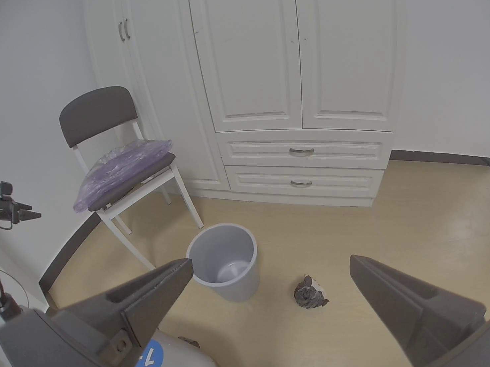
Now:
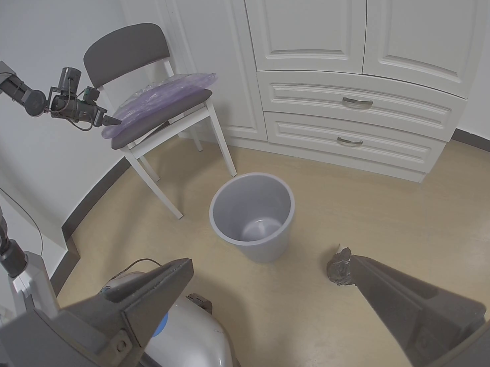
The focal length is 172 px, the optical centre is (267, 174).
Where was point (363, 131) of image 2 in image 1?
[311, 173]
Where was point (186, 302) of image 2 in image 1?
[177, 341]
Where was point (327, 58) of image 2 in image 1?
[272, 119]
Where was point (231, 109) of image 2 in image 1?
[195, 164]
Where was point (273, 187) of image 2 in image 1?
[238, 234]
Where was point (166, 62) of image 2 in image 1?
[134, 123]
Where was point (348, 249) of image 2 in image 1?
[309, 277]
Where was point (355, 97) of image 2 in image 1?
[299, 148]
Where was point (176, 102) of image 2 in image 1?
[147, 166]
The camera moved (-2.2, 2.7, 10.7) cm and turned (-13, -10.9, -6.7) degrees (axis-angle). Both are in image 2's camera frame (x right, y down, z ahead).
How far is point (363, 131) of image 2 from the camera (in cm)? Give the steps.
Same point in image 1: (311, 173)
Lens distortion: too large to triangulate
Estimated depth ~ 62.8 cm
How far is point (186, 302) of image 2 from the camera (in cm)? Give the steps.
Same point in image 1: (177, 341)
Lens distortion: too large to triangulate
Estimated depth ~ 29.5 cm
